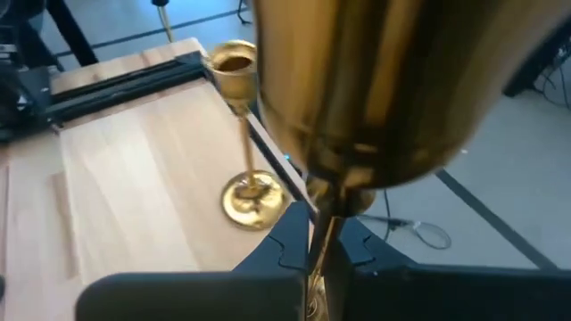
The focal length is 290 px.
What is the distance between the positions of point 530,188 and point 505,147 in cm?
27.2

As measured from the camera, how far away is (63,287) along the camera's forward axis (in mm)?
375

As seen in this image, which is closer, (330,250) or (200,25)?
(330,250)

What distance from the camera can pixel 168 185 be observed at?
30.0 cm

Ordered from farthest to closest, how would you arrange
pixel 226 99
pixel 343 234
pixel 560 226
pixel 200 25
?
pixel 200 25 > pixel 560 226 > pixel 226 99 > pixel 343 234

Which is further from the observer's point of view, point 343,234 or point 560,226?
point 560,226

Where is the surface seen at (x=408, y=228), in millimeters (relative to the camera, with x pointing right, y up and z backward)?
(583, -310, -1342)

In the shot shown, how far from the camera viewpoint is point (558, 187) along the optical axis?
1479 mm

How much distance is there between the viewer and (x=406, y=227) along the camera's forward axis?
1342 millimetres

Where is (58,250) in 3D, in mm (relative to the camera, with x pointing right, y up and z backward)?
(-319, -125, -406)

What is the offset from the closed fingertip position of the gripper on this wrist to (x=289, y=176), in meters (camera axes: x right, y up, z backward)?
(-0.001, -0.005, -0.350)

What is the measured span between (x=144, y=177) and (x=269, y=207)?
0.141m

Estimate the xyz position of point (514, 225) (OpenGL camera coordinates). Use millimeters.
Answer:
(1092, -297, -1350)

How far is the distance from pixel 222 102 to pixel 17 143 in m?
0.441

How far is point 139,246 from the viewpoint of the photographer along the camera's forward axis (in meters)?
0.260

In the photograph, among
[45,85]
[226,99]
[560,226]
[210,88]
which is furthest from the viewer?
[560,226]

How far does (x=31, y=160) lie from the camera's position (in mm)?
506

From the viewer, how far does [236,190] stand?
0.278 m

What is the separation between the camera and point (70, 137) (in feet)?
1.117

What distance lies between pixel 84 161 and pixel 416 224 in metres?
1.369

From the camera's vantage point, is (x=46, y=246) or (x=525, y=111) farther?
(x=525, y=111)

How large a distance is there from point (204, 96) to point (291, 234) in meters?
0.347

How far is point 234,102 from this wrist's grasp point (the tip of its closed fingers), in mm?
98

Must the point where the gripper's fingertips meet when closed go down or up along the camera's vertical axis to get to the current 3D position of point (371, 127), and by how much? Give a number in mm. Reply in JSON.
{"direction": "up", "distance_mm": 25}

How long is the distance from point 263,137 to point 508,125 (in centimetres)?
187.4

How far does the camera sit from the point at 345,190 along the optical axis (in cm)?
6.5

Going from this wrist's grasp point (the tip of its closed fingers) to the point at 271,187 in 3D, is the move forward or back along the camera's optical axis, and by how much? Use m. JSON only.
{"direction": "forward", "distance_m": 0.171}
